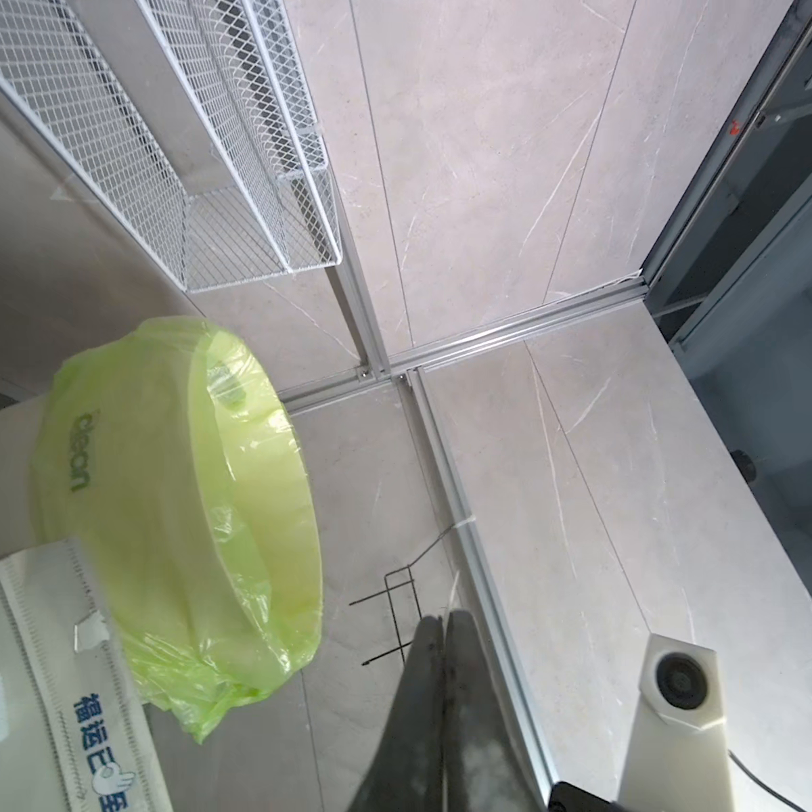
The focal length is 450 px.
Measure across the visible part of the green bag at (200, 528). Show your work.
Real size ≈ 25.6 cm
Edge pixels: (83, 352), (295, 671)
Size in the image = sqrt((295 - 83)^2 + (671 - 352)^2) = 383 px
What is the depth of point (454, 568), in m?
0.719
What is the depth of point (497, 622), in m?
0.669
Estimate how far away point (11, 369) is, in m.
0.528
